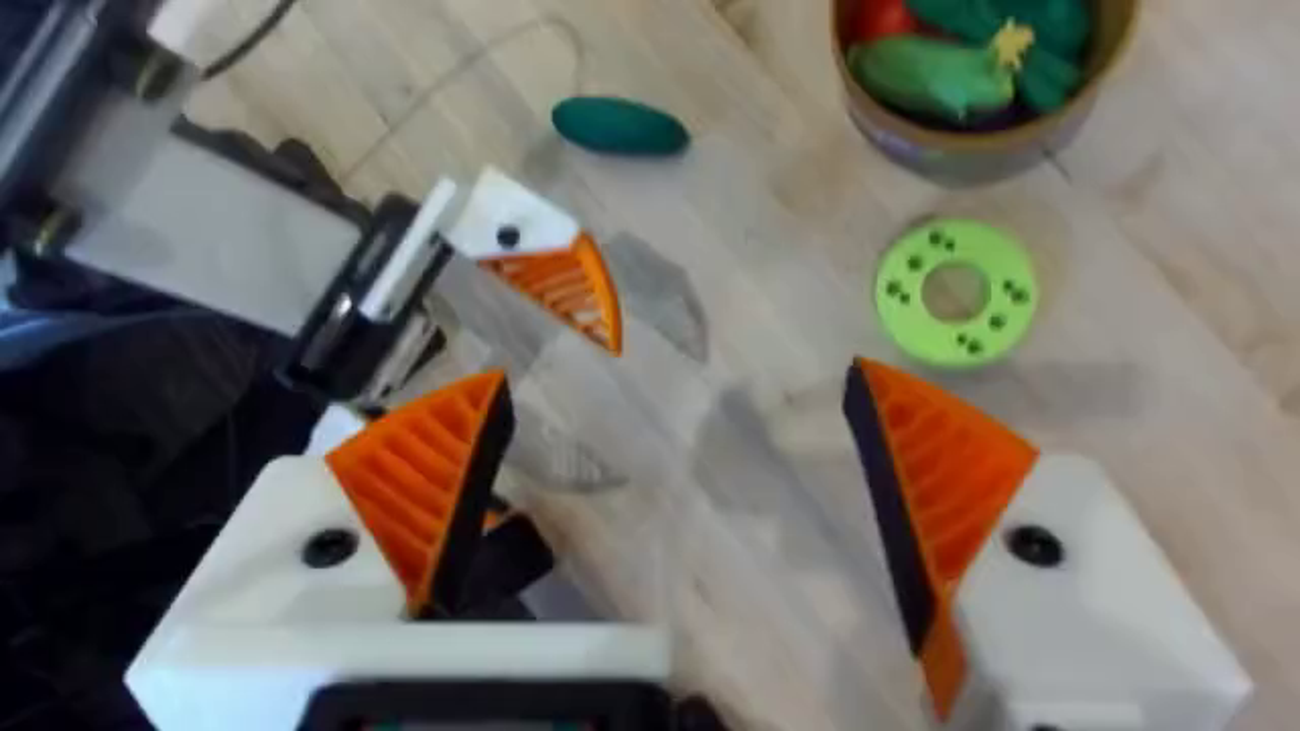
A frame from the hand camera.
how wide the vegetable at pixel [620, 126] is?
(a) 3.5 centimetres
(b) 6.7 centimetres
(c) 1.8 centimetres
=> a
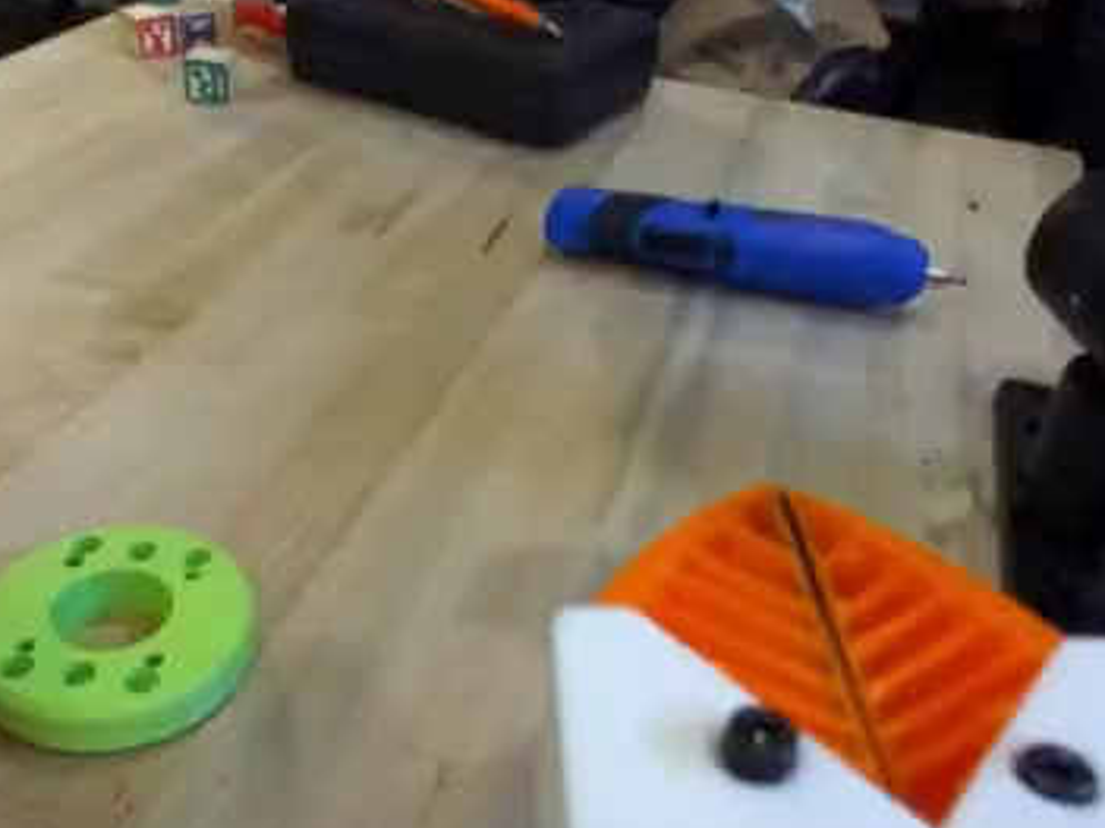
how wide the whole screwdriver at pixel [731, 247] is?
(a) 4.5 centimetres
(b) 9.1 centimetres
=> a
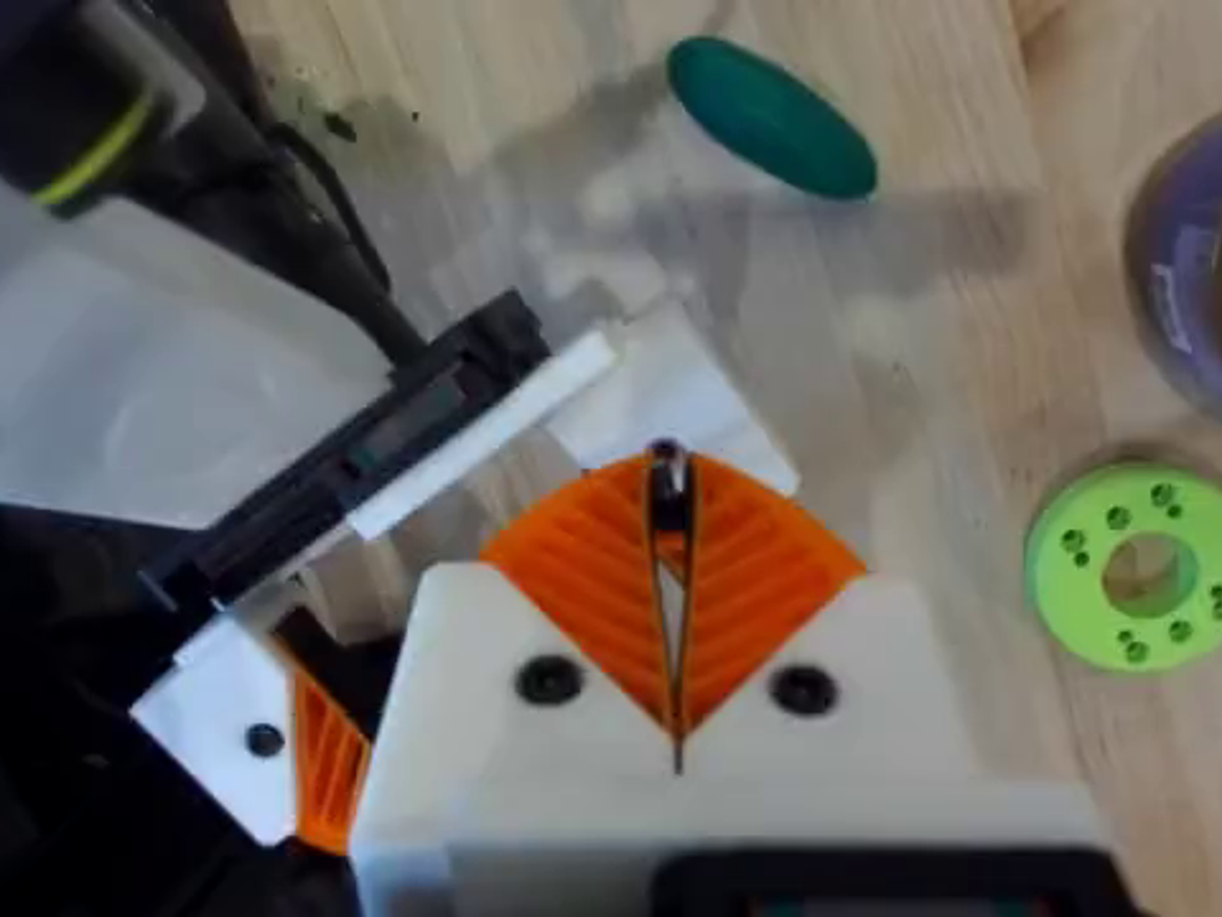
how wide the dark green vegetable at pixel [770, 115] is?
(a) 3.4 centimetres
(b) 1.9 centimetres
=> a
